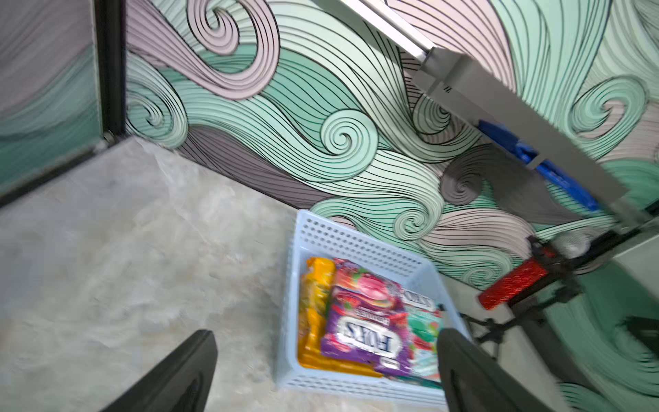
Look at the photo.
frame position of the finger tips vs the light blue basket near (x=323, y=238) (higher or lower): lower
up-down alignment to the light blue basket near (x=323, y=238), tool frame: down: 17 cm
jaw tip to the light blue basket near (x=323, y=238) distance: 37 cm
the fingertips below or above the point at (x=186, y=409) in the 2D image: above
